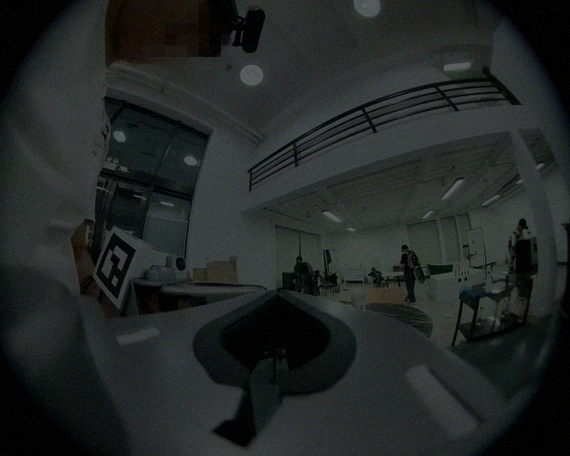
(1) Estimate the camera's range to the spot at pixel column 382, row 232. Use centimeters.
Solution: Somewhere near 610 centimeters.
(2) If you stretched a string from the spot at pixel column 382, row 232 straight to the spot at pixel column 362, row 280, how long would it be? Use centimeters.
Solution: I'd say 275 centimeters.
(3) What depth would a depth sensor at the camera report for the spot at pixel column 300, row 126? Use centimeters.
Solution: Around 316 centimeters.
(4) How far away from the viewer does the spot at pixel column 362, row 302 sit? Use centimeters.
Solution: About 102 centimeters.
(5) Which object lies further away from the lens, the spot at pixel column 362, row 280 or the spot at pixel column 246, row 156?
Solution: That would be the spot at pixel column 362, row 280.
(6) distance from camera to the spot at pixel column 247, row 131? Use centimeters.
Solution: Somewhere near 395 centimeters.
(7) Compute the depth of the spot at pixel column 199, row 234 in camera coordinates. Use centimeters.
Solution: Maybe 283 centimeters.
